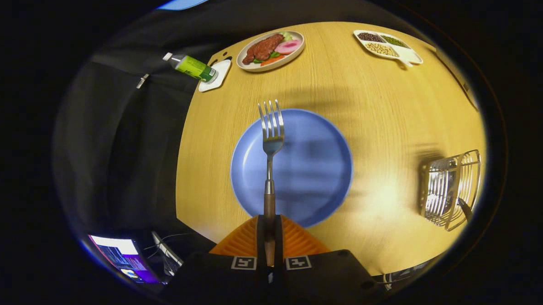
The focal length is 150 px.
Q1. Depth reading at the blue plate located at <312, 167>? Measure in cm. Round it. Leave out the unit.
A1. 21

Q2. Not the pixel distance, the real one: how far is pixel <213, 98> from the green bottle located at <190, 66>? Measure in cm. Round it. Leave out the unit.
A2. 14

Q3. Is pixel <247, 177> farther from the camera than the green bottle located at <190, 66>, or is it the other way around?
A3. green bottle located at <190, 66>

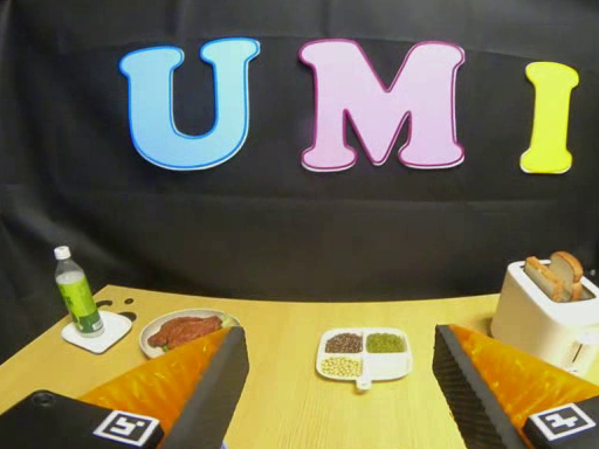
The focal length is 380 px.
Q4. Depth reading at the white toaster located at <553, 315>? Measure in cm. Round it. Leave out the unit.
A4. 40

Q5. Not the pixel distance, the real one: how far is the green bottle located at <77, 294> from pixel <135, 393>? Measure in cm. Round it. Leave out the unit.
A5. 65

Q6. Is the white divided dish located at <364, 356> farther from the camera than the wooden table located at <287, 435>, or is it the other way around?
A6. white divided dish

